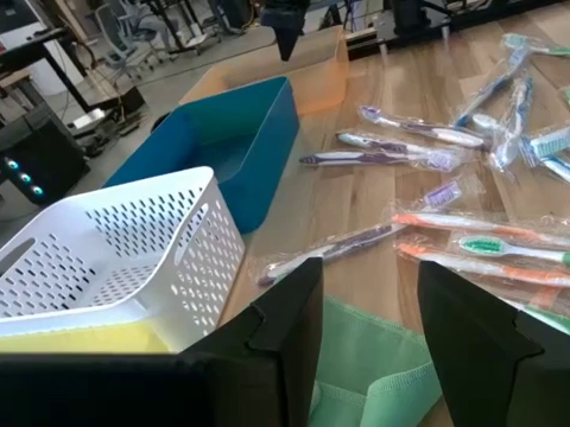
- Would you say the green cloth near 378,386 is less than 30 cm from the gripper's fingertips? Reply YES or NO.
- YES
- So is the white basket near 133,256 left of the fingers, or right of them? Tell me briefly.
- Left, I think.
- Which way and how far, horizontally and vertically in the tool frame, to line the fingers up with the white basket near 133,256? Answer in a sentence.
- It's 22.6 cm left and 12.2 cm down.
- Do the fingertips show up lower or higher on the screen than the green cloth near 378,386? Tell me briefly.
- In the picture, the fingertips appear higher than the green cloth near 378,386.
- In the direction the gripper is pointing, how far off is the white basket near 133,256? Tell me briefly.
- 26.8 cm along the approach axis.
